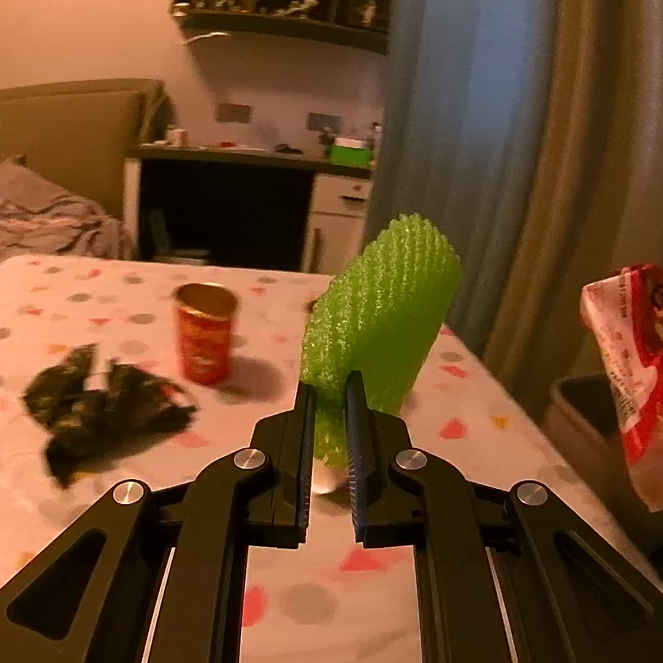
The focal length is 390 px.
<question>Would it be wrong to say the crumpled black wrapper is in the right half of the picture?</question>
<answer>Yes.</answer>
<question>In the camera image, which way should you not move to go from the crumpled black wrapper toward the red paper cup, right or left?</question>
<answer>Left.</answer>
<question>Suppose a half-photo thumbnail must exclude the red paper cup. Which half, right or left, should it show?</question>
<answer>Right.</answer>
